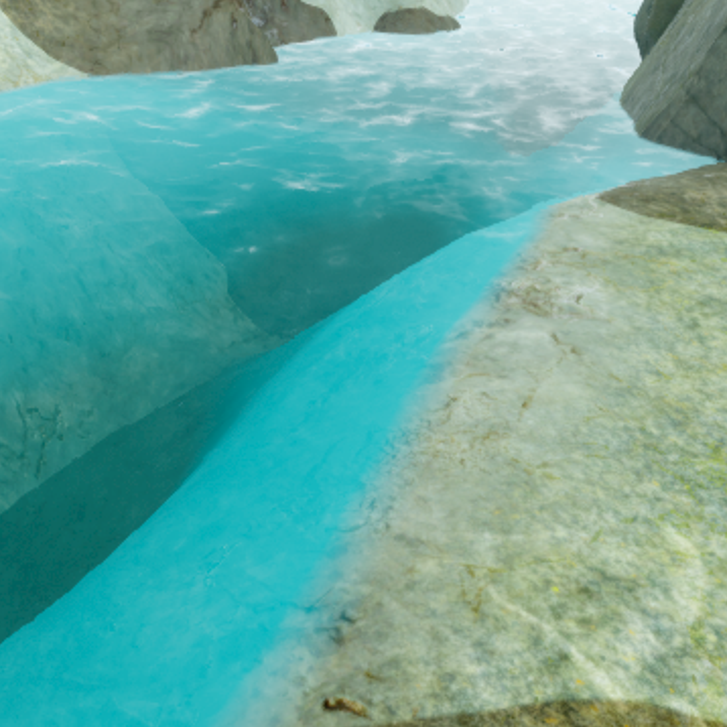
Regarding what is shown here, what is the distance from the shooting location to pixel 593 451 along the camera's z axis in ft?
21.9

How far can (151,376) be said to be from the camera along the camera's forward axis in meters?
14.6

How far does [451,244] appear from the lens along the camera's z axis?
40.2 ft

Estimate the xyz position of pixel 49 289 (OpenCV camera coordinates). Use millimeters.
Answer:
(-6930, -1615, 13706)

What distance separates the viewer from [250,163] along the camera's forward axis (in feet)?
66.6

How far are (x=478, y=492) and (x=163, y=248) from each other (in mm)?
12863

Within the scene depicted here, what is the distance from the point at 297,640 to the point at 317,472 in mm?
2179

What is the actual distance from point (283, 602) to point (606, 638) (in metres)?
2.43

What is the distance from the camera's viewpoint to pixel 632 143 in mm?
17699

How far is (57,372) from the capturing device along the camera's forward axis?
13.5m

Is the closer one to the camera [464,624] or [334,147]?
[464,624]

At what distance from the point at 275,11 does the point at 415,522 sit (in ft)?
73.0

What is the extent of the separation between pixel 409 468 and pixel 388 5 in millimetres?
25173

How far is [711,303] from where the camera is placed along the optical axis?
9.75 metres

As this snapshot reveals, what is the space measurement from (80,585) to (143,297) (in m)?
9.79

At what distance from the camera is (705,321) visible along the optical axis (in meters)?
9.28

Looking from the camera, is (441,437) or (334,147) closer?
(441,437)

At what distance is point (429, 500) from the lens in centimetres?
604

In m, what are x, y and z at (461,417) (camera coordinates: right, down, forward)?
(1.01, 0.61, 7.15)

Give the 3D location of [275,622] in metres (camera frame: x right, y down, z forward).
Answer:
(-0.72, 2.11, 5.04)

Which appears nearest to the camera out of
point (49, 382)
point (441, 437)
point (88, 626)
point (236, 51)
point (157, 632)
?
point (157, 632)

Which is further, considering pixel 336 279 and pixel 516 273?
pixel 336 279

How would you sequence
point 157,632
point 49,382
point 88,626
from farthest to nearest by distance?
point 49,382 > point 88,626 > point 157,632
